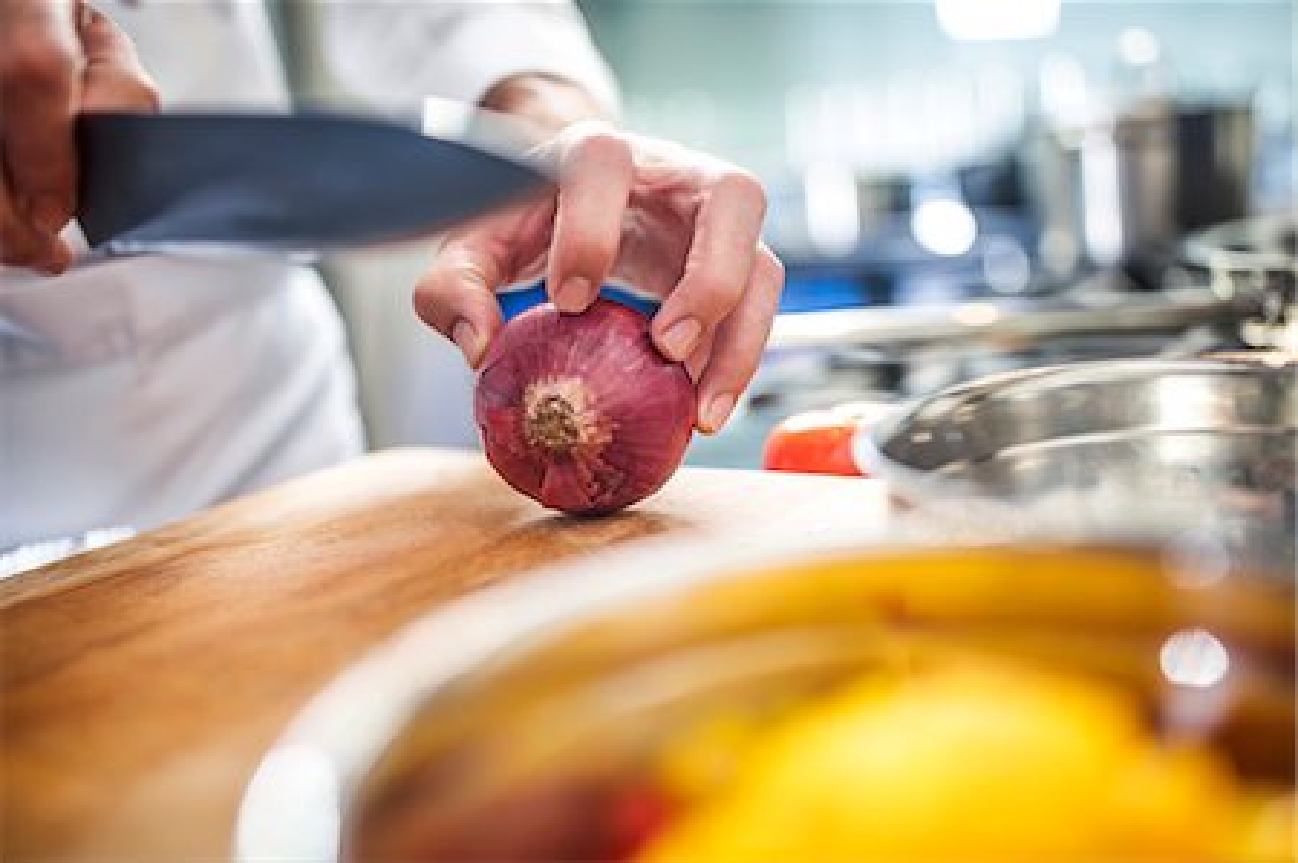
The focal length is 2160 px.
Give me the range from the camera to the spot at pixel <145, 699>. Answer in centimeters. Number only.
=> 84.0
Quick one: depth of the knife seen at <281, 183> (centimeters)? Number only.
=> 91.1
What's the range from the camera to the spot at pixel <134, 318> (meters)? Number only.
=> 1.335
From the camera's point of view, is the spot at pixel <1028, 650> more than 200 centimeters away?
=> Nope
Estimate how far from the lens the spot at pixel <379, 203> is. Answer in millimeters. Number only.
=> 910
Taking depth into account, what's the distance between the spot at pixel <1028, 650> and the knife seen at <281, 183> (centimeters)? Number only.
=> 38.6
